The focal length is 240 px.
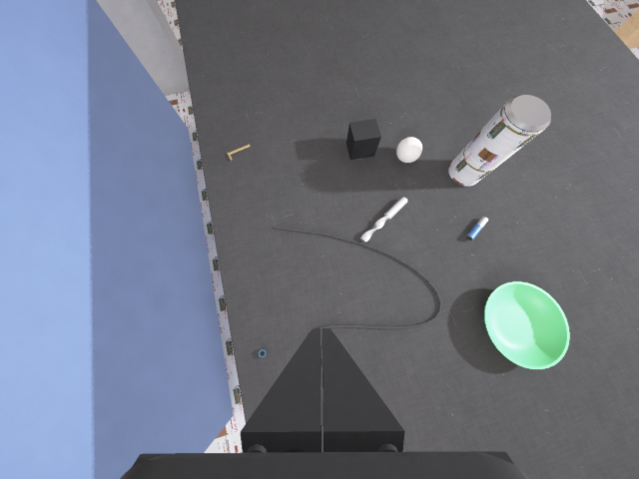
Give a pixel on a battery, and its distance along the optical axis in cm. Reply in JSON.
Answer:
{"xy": [476, 229], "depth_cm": 36.3}

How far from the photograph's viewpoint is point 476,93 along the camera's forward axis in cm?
45.1

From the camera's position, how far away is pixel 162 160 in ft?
3.166

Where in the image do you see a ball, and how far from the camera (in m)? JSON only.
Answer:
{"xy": [409, 150], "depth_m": 0.373}

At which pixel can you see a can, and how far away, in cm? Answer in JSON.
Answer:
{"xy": [500, 139], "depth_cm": 29.4}

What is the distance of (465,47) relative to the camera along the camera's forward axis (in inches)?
19.10

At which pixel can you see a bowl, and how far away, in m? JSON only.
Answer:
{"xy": [526, 325], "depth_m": 0.330}

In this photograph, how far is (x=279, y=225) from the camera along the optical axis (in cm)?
37.3

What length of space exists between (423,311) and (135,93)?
3.973ft

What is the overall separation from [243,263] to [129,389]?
1.523 ft

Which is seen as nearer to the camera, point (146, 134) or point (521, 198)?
point (521, 198)

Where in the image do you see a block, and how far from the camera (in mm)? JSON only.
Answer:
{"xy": [362, 139], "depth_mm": 362}

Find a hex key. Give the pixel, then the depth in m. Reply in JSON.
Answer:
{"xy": [236, 151], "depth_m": 0.408}

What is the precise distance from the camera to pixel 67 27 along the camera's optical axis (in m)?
0.639

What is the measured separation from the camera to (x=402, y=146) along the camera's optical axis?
37.8 cm

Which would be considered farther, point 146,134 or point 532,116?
point 146,134

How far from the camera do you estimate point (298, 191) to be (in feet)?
1.281

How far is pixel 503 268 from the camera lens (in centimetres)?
35.6

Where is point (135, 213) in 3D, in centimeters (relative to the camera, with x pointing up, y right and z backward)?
(8.0, -55.4, -71.0)

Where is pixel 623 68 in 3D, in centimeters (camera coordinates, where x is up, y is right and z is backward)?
(34.2, 60.8, -47.2)

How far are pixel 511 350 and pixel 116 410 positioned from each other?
0.724 metres

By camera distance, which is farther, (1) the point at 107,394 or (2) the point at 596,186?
(1) the point at 107,394

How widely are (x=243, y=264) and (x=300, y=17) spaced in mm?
542
